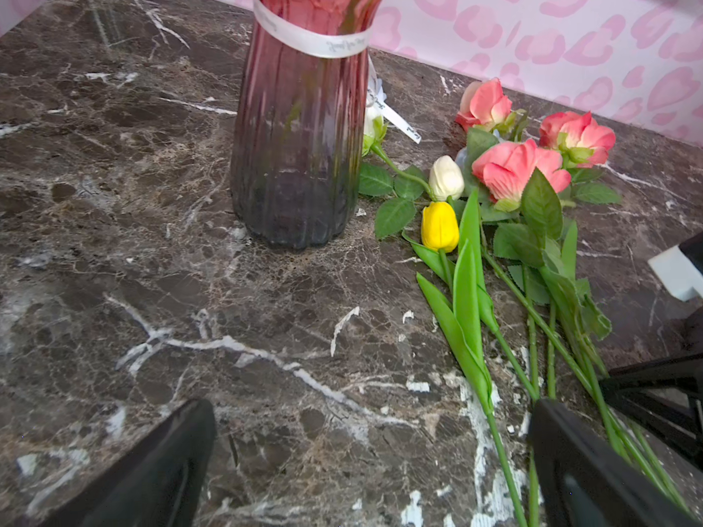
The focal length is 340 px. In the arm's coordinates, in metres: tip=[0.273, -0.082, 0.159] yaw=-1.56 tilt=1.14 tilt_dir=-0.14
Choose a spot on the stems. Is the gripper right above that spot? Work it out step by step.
Stems: at (494, 431)
Spot straight below the gripper: (298, 461)
Error right in the picture ≈ 0.132 m
Error up in the picture ≈ 0.018 m
Picture right, in the arm's axes = (cos(yaw), sin(yaw)) = (cos(-1.56), sin(-1.56)) = (0.011, -1.000)
Picture up, in the arm's axes = (-sin(yaw), cos(yaw)) = (1.000, 0.011)
Move = error right * picture right + error up * picture up = 0.132 * (0.011, -1.000) + 0.018 * (1.000, 0.011) = (0.019, -0.132) m
New position = tip + move = (0.273, -0.082) + (0.019, -0.132) = (0.292, -0.214) m
Length of the move = sqrt(0.019^2 + (-0.132)^2) = 0.133 m
Lined up (within 0.02 m)? 0.133 >= 0.02, so no
